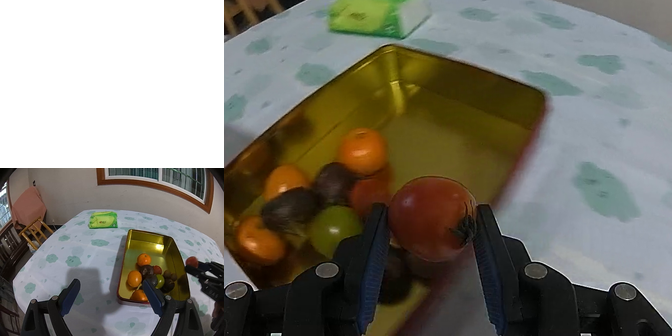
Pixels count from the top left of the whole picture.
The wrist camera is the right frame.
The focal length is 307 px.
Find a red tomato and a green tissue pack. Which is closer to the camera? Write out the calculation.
Red tomato: pixel (432, 218), depth ≈ 10.3 cm
Green tissue pack: pixel (378, 7), depth ≈ 38.9 cm
Depths: 10.3 < 38.9
Answer: red tomato
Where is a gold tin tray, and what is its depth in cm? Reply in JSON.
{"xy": [469, 99], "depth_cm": 29.2}
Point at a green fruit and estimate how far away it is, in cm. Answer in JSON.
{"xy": [333, 228], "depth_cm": 17.9}
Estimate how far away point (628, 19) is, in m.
0.760
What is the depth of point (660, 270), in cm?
16.1
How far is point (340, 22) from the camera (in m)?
0.429
